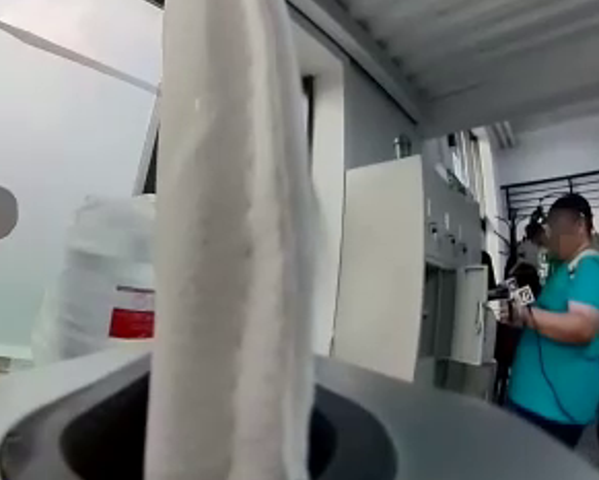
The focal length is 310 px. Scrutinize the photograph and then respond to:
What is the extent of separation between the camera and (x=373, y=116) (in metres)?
2.041

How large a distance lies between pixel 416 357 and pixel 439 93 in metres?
2.193

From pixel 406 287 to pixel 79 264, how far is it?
1257mm

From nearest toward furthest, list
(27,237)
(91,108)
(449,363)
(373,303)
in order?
(27,237), (91,108), (373,303), (449,363)

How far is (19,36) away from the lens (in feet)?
2.372

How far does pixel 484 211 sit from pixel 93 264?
7.101m

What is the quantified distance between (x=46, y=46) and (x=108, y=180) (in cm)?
63.5

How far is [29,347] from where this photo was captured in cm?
83.5

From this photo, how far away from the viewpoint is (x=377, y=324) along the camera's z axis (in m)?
1.434

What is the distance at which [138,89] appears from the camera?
1.139 meters

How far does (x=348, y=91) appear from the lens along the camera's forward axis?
181.1cm

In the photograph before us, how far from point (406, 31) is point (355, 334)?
73.55 inches

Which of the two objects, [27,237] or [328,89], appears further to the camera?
[328,89]

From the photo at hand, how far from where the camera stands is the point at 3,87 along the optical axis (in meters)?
0.708

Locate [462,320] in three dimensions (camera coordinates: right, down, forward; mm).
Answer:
(765, 378, 1480)

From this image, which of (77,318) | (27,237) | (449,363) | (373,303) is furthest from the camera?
(449,363)

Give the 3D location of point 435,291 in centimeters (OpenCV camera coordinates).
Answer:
(64.7, 24.8, 152.8)

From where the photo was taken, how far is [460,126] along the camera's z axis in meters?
2.511

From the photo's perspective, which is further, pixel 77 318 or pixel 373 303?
pixel 373 303

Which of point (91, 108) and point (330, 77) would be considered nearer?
point (91, 108)

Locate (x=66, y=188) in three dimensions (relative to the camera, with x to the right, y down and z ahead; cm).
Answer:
(-84.9, -17.4, 92.8)

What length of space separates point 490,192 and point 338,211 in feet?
19.532

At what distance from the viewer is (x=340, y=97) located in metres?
1.773
